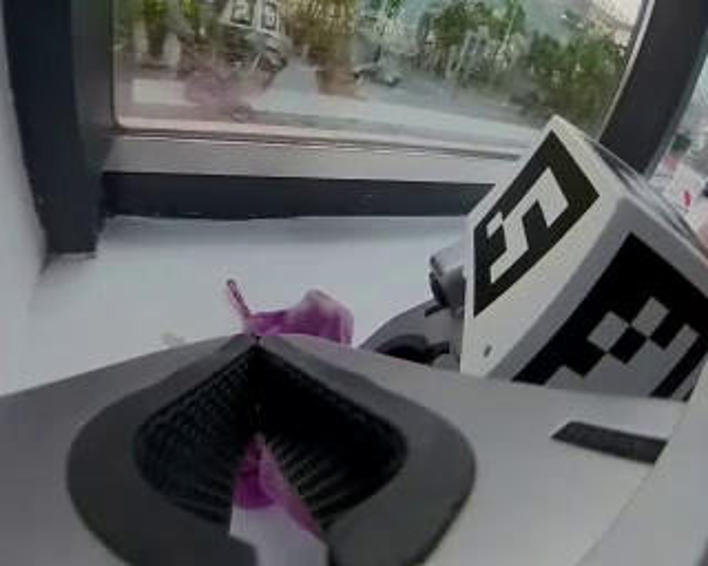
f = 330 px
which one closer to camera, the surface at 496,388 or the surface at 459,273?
the surface at 496,388
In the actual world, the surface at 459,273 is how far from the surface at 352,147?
about 29.2 centimetres
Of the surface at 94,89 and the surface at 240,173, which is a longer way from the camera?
the surface at 240,173
